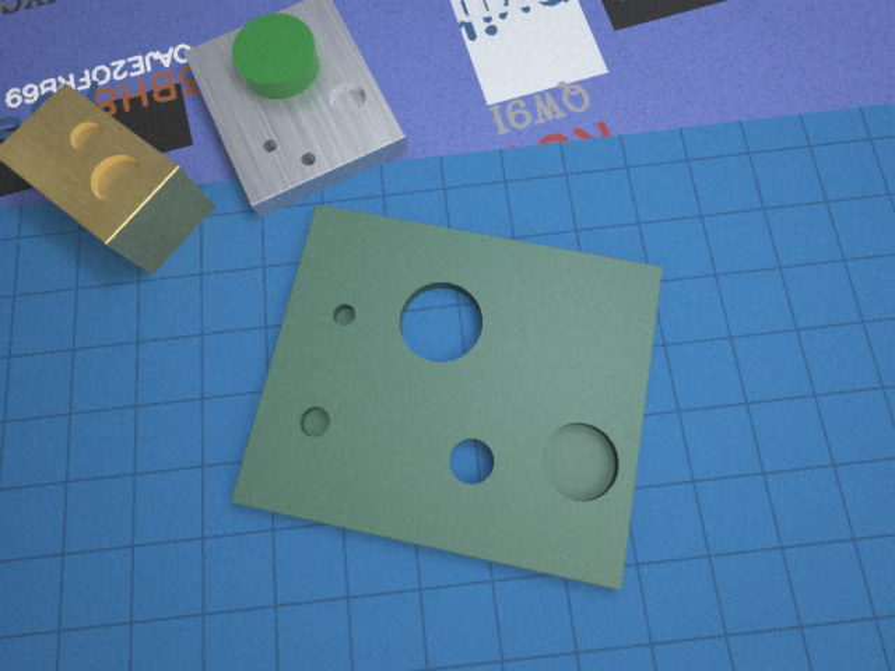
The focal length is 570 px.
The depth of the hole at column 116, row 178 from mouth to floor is 0.5 centimetres.
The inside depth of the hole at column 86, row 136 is 0.3 centimetres.
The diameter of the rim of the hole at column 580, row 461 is 3.2 centimetres.
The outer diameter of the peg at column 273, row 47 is 3.9 centimetres.
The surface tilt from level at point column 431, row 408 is 0°.
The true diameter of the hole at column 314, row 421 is 1.3 centimetres.
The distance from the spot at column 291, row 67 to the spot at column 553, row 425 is 20.3 centimetres.
